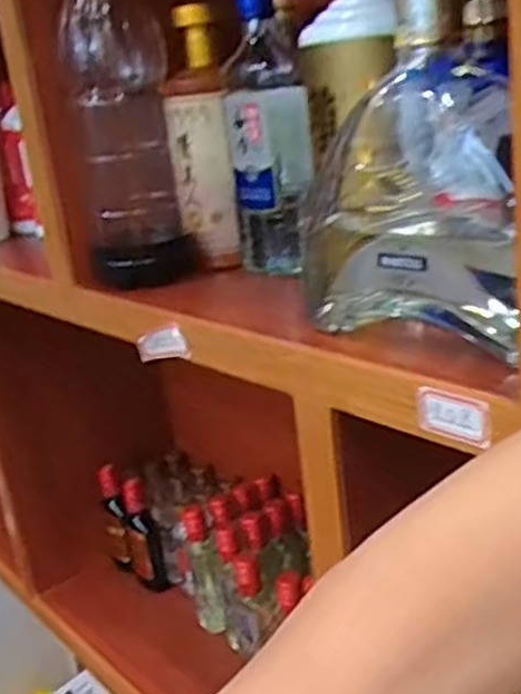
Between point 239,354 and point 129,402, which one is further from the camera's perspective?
point 129,402

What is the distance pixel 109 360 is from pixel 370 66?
708mm

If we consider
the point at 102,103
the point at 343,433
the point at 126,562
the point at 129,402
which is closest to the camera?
the point at 343,433

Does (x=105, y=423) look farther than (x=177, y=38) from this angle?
Yes

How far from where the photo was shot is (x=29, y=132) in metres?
0.682

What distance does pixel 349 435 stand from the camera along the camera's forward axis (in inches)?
18.75

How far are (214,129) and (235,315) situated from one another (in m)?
0.160

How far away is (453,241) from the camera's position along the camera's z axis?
40.9cm

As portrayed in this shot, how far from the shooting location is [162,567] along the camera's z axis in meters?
1.083

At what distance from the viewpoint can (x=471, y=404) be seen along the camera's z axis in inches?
15.22

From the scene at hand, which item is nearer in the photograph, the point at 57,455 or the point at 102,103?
the point at 102,103

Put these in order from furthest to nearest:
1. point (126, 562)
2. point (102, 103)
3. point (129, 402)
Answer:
point (129, 402) → point (126, 562) → point (102, 103)

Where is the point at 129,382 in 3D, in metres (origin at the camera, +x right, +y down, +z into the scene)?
(-0.195, 0.053, 1.188)

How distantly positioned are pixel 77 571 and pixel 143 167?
0.647m

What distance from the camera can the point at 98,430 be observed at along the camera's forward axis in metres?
1.277

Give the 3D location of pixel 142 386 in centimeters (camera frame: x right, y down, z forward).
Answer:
(-18.0, 6.1, 121.1)

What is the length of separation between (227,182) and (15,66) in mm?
202

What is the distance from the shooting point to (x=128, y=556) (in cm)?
108.5

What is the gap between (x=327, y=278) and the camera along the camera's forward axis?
19.84 inches

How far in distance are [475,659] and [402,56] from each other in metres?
0.315

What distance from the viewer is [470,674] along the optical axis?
0.226 meters

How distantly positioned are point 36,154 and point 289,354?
0.357 m

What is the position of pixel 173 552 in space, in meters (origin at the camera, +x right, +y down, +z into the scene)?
(-0.117, 0.278, 1.067)
